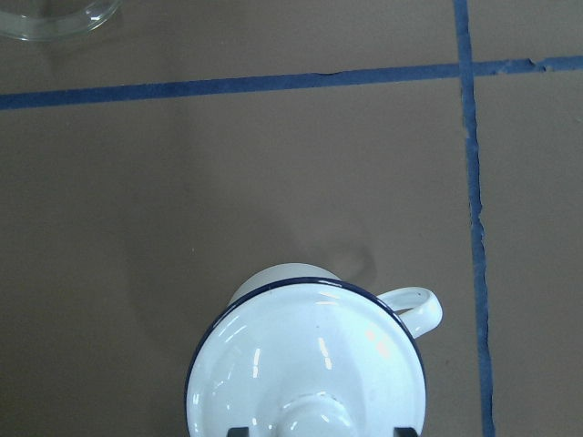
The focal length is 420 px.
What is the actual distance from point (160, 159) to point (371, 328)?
183mm

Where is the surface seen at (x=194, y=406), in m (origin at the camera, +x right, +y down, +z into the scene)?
(-0.039, 0.075, 0.171)

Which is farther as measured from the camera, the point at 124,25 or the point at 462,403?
the point at 462,403

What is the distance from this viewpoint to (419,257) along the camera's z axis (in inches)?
11.59

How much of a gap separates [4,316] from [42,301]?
0.027m

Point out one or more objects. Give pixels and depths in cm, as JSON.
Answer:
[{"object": "round white lid", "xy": [310, 356], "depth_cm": 16.5}, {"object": "knob", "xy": [314, 414], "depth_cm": 15.5}]

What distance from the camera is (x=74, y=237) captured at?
0.280 meters

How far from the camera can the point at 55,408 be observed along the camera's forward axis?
0.927ft

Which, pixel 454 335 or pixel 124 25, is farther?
pixel 454 335

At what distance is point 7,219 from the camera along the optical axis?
277mm

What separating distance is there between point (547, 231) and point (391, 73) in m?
0.157

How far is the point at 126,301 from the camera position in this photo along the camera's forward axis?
0.929ft

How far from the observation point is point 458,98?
292mm

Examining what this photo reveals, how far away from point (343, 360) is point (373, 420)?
0.027 m

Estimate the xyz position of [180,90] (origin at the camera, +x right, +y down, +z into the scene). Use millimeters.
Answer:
(-74, -86, 281)

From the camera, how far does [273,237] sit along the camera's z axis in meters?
0.288

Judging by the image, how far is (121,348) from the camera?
28.4 centimetres

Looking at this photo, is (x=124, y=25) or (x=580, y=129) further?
(x=580, y=129)
